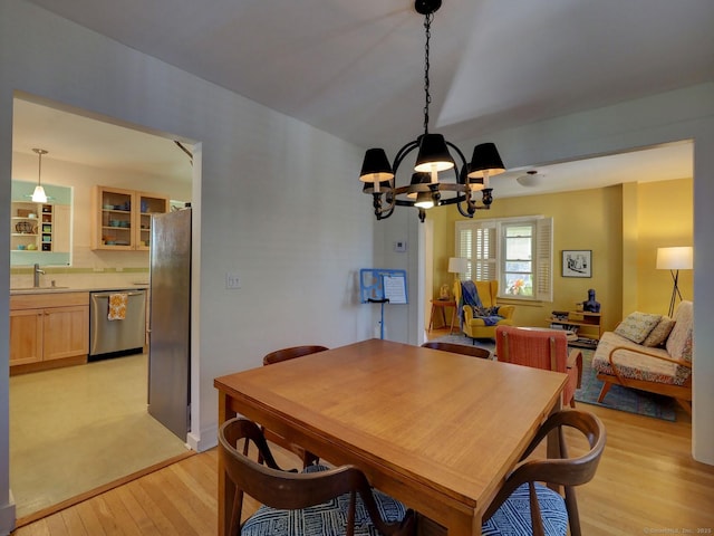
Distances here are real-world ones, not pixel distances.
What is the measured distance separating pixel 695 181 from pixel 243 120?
3.22 meters

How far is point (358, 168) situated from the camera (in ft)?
12.0

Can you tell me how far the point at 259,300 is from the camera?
273 cm

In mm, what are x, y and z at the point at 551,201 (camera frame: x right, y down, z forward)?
(3390, -1156, 6020)

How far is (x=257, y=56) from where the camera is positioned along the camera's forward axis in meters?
2.10

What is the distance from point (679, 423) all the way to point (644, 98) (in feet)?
8.47

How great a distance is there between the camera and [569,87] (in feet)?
7.75

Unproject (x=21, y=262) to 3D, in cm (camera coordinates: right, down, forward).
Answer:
(-410, -6, 423)

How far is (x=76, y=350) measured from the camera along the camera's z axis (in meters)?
4.09

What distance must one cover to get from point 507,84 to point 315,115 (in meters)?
1.48

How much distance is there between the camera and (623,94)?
8.00 ft

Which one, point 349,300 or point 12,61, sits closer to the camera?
point 12,61

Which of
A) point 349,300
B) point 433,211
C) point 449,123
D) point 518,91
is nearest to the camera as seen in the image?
point 518,91

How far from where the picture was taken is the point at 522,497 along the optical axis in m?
1.22

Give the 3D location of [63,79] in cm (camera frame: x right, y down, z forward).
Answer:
(-153, -98, 180)

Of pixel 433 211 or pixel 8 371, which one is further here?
pixel 433 211

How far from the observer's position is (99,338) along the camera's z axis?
4258mm

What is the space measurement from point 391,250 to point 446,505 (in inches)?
125

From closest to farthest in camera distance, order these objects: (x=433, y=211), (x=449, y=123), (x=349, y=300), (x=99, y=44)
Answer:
(x=99, y=44) < (x=449, y=123) < (x=349, y=300) < (x=433, y=211)

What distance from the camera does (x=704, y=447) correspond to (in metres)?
2.31

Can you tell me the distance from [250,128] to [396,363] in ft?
6.77

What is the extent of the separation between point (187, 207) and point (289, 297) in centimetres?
106

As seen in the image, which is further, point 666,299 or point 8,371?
point 666,299
